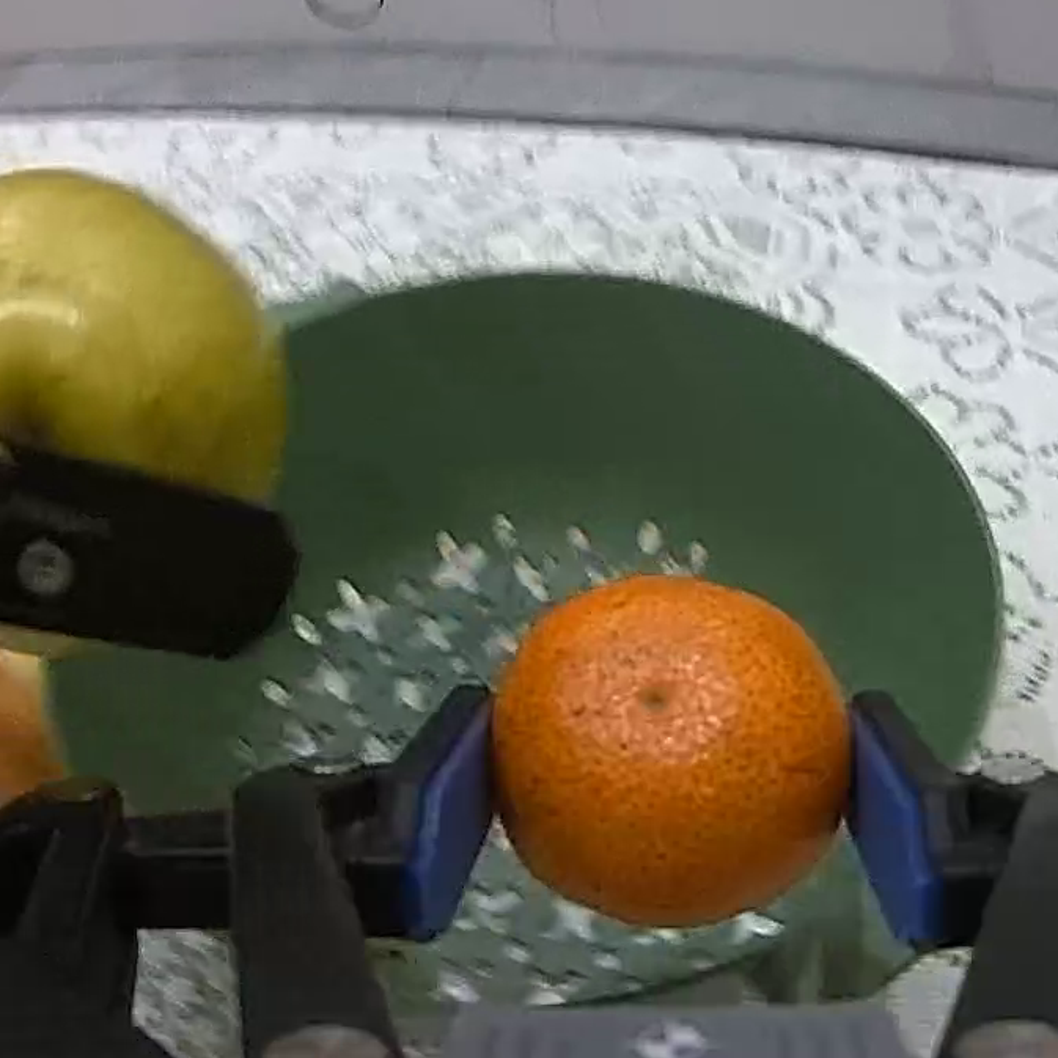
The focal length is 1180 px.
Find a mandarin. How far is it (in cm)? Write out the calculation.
Pixel: (670, 749)
Endpoints: (492, 752), (851, 752)
Apparent span = 851 − 492 = 359 px
Real span ≈ 4.1 cm
Depth = focal length × real span ÷ apparent span = 1180 × 4.1 ÷ 359 = 13.5 cm
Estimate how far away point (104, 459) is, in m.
0.120
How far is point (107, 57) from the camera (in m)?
1.664
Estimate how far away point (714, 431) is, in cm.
30.6
